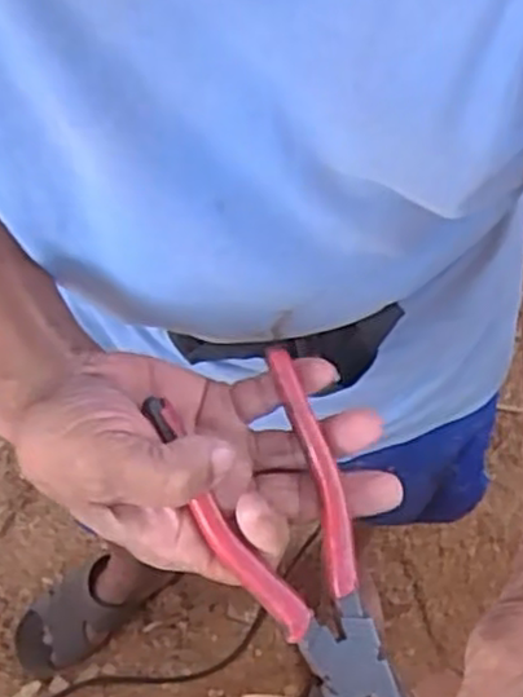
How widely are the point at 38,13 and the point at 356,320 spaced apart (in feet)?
0.828

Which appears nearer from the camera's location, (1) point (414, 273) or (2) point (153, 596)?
(1) point (414, 273)

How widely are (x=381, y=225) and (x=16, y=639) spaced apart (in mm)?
1075

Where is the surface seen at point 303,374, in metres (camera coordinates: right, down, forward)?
(0.020, 0.012, 0.395)

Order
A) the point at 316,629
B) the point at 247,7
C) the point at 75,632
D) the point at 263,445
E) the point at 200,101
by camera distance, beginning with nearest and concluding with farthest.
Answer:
the point at 247,7
the point at 200,101
the point at 316,629
the point at 263,445
the point at 75,632

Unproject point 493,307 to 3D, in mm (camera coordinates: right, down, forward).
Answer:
(168, -30, 612)

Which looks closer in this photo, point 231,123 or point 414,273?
point 231,123

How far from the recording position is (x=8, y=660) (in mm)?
1271

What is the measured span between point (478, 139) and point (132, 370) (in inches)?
7.14

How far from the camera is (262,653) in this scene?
1236 millimetres

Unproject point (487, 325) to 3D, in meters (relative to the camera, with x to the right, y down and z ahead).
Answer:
(0.166, -0.017, 0.622)

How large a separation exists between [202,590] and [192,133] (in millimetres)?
1049

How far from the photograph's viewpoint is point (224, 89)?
314 millimetres

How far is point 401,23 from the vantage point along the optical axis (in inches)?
11.08

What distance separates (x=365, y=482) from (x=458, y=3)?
209 millimetres

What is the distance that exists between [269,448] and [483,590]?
98.8cm

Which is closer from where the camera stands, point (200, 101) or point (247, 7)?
point (247, 7)

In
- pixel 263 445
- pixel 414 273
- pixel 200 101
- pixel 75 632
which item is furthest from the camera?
pixel 75 632

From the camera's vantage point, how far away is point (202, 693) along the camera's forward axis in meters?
1.221

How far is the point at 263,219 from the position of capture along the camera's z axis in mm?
385

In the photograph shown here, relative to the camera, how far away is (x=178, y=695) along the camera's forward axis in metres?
1.227

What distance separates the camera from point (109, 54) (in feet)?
0.967

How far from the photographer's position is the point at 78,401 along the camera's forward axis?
364mm
